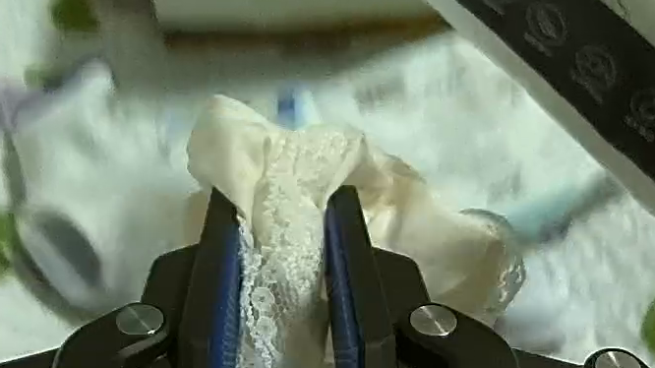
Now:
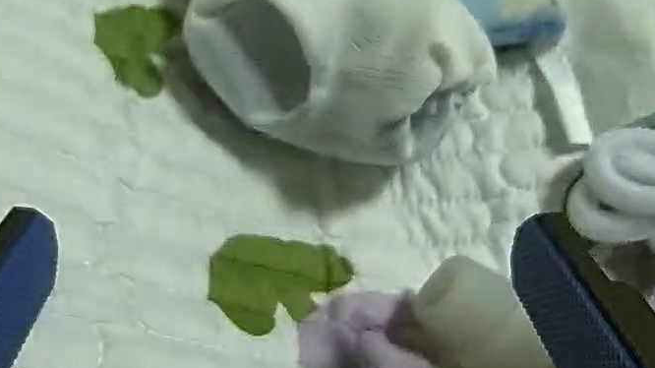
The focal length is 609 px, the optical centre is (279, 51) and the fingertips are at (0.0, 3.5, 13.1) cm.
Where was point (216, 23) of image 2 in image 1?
[38, 234]
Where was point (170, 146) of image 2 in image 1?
[18, 317]
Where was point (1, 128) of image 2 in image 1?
out of view
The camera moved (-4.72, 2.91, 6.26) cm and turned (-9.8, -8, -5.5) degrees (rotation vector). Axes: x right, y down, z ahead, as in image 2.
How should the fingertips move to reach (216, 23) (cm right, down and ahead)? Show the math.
Match in image 1: (38, 234)
Lens distortion: too large to triangulate
Depth ≈ 15.9 cm
Right of the camera = (x - centre x) * depth / focal length = (216 - 279) * 15.9 / 609 = -1.6 cm
Down from the camera = (y - centre y) * depth / focal length = (23 - 51) * 15.9 / 609 = -0.7 cm
From the fingertips = (right, down, depth) - fingertips = (-1.6, -0.7, 15.9) - (0.0, 3.5, 13.1) = (-1.6, -4.2, 2.8) cm
Between the fingers? no
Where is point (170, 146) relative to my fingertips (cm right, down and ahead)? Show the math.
Match in image 1: (18, 317)
Lens distortion: too large to triangulate
Depth ≈ 15.9 cm
Right of the camera = (x - centre x) * depth / focal length = (170 - 279) * 15.9 / 609 = -2.8 cm
Down from the camera = (y - centre y) * depth / focal length = (146 - 51) * 15.9 / 609 = 2.5 cm
From the fingertips = (right, down, depth) - fingertips = (-2.8, 2.5, 15.9) - (0.0, 3.5, 13.1) = (-2.8, -1.0, 2.8) cm
Between the fingers? no
